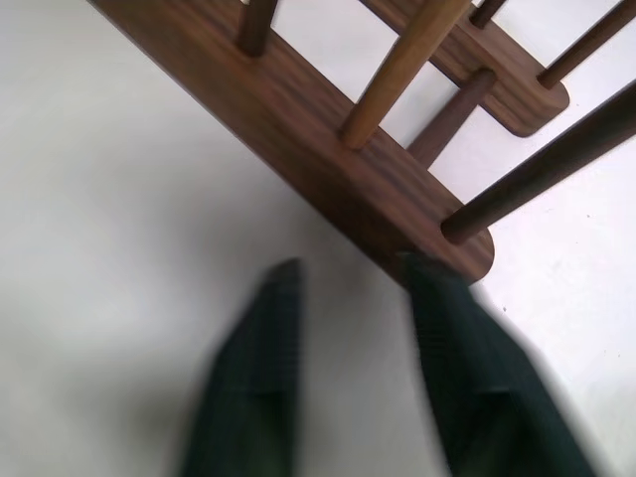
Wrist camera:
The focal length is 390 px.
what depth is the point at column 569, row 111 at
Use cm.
~19.5 cm.
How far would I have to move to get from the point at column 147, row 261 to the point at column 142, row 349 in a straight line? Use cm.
~2.2 cm.
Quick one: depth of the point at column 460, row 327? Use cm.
~6.9 cm.
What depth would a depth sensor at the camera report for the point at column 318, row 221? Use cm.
~12.1 cm.
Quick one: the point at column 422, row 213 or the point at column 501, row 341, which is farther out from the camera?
The point at column 422, row 213.
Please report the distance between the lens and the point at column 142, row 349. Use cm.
~9.1 cm.
